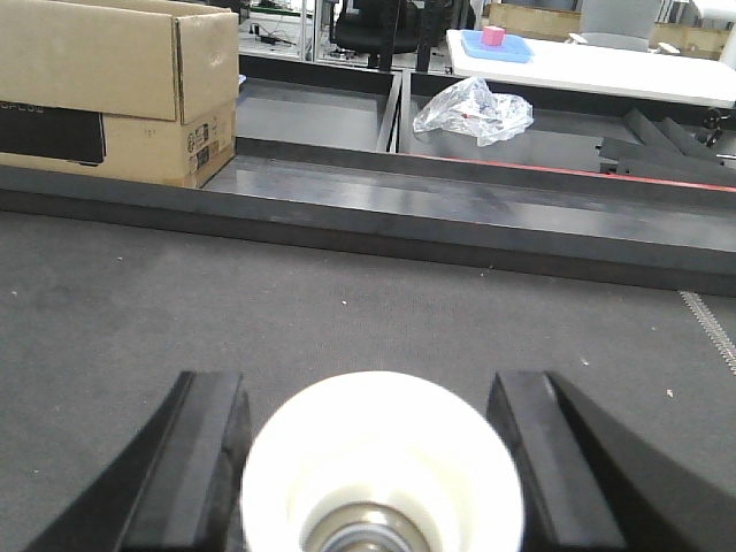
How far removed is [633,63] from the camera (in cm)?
221.4

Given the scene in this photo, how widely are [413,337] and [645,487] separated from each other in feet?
2.122

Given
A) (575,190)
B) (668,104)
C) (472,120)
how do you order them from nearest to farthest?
(575,190), (472,120), (668,104)

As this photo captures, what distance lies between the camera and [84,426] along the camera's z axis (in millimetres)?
565

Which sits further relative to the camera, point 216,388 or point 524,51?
point 524,51

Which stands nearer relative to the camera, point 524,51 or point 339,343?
point 339,343

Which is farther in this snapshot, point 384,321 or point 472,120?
point 472,120

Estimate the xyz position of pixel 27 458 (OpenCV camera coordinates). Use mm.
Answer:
(-315, 186, 529)

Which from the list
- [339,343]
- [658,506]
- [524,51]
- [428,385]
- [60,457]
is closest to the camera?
[658,506]

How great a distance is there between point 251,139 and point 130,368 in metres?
0.546

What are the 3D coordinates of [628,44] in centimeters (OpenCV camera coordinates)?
(114.0, -93.6, 252.4)

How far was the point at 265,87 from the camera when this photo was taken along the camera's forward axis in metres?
1.706

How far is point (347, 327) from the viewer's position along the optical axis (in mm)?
723

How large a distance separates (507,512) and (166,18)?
2.468 feet

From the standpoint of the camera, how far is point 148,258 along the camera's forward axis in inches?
31.36

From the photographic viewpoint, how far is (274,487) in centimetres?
10.0

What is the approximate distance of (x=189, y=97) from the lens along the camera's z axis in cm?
77.4

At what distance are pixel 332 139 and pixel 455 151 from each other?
12.60 inches

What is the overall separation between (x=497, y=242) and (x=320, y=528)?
2.481 ft

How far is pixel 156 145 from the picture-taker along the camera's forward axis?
0.773m

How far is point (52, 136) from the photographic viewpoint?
784 mm

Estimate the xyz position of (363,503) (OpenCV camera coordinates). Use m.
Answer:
(-0.001, 0.049, 0.115)

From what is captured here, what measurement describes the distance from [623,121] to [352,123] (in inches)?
35.11
